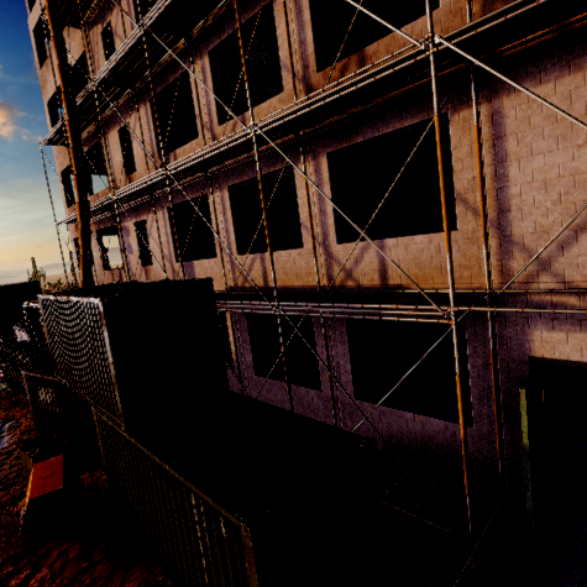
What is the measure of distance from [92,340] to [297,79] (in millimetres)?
7753

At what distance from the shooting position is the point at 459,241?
7808mm

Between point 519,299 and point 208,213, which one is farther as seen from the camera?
point 208,213

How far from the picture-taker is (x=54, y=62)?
2036cm

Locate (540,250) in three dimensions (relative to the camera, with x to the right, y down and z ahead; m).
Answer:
(4.04, -0.72, 6.76)

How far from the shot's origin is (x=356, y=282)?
31.6 ft

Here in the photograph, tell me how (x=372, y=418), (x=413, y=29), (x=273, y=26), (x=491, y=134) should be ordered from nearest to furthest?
(x=491, y=134) < (x=413, y=29) < (x=372, y=418) < (x=273, y=26)

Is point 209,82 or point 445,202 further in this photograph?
point 209,82

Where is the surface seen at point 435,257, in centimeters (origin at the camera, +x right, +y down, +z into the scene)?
(285, -73, 818)

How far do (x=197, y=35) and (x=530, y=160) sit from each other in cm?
997

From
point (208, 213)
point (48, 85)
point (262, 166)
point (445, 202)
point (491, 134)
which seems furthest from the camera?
point (48, 85)

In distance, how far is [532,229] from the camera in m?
6.95

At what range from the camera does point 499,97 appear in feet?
22.6

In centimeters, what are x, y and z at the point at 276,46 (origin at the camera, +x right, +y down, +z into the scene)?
(-61, -826, 1313)

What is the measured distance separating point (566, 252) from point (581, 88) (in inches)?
96.9

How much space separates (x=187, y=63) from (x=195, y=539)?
13.1m

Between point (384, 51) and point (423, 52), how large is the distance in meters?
2.32

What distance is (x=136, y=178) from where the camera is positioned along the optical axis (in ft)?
53.7

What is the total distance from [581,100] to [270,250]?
5.88 m

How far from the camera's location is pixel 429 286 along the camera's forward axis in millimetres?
8380

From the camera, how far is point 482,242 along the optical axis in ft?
24.0

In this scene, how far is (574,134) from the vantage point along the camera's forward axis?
633cm
